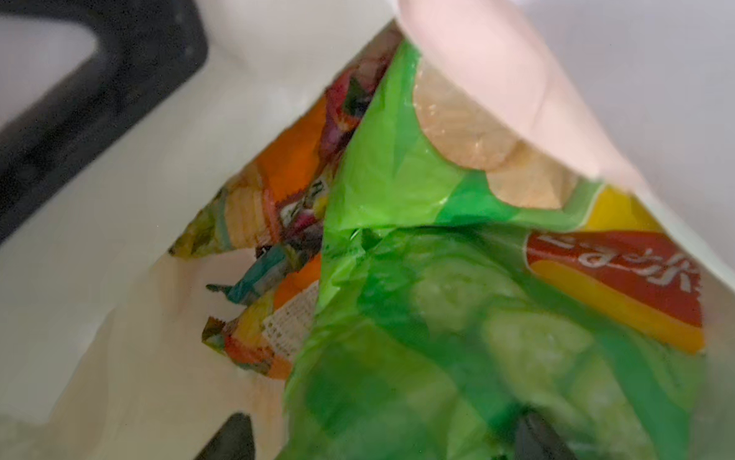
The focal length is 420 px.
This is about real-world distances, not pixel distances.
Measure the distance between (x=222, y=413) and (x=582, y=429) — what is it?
174 millimetres

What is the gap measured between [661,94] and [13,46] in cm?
31.0

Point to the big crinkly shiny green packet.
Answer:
[434, 277]

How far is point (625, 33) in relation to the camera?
28.2 cm

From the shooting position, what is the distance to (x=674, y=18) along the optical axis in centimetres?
26.4

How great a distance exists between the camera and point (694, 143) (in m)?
0.231

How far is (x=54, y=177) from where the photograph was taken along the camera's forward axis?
62 millimetres

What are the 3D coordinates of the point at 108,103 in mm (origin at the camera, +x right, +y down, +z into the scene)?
(-39, -18, 64)

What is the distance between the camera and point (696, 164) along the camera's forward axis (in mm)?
227

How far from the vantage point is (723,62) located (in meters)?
0.236

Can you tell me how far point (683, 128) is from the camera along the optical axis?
238 mm

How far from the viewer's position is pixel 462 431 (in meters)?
0.095

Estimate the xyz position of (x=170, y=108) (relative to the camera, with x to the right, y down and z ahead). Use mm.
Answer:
(-35, -21, 75)
